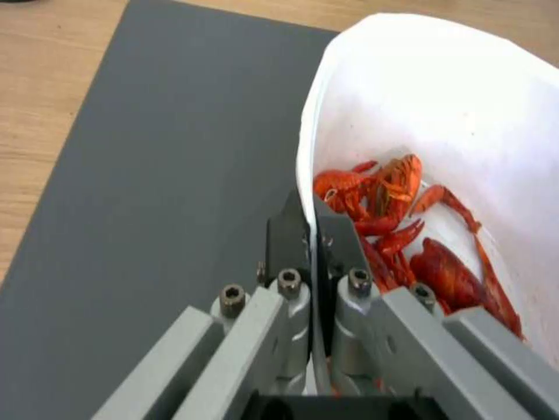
depth check: the thin white wall at (407, 87) beyond the spot at pixel (149, 64)? Yes or no?
Answer: no
Depth to the spot at pixel (457, 122), please.
Answer: about 220 mm
How far away does the spot at pixel (228, 246) sit from the point where this was shot?
Answer: about 199 mm
Are the camera and the spot at pixel (528, 143) separated by more than 500 mm? Yes or no?
Answer: no
Can you tell me whether the spot at pixel (72, 233) or the spot at pixel (136, 161) is closer to the camera?
Answer: the spot at pixel (72, 233)
So how far away from us is the spot at pixel (48, 196) in this picture?
Answer: about 197 mm
